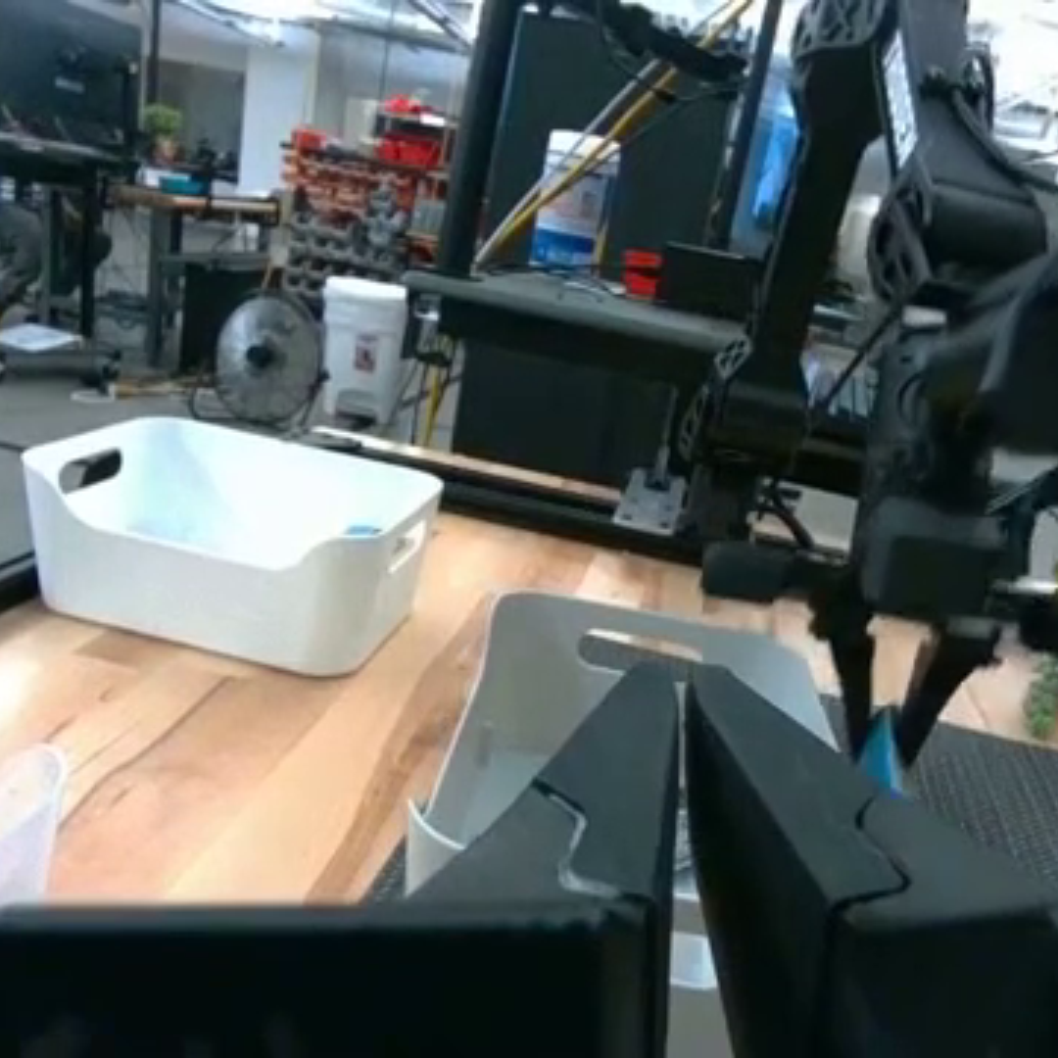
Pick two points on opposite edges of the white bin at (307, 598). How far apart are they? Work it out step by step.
True size ≈ 25.0 cm
Edges: (27, 494), (416, 586)
Apparent size = sqrt((416 - 27)^2 + (586 - 494)^2) = 400 px
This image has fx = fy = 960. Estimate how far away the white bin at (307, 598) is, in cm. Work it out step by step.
Distance from the camera = focal length * true size / apparent size = 960 * 25.0 / 400 = 60.0 cm
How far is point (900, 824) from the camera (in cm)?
6.8
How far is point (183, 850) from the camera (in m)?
0.429
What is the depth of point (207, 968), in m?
0.035
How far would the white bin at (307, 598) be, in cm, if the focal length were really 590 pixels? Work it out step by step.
Distance from the camera = focal length * true size / apparent size = 590 * 25.0 / 400 = 36.9 cm
